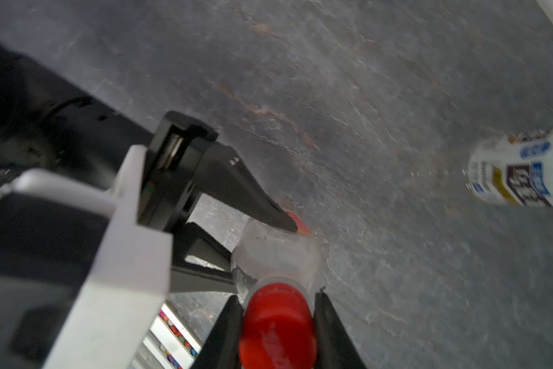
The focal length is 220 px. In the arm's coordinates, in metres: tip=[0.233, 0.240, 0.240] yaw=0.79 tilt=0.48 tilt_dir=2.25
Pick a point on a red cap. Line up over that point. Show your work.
Red cap: at (275, 333)
Where the gripper would land: (267, 222)
Gap right in the image ≈ -0.001 m
Gap up in the image ≈ 0.004 m
Image right, in the arm's axes = (cos(yaw), sin(yaw)) = (cos(0.79), sin(0.79)) = (0.704, 0.710)
Image up, in the arm's axes = (-sin(yaw), cos(yaw)) = (-0.710, 0.704)
Move = gap right × image right + gap up × image up = -0.001 × (0.704, 0.710) + 0.004 × (-0.710, 0.704) = (-0.004, 0.002) m
Goal = tip + move = (0.233, 0.240) + (-0.004, 0.002) = (0.229, 0.242) m
Length of the move = √((-0.004)² + 0.002²) = 0.004 m
Lined up before moving (within 0.02 m)? 0.004 < 0.02, so yes
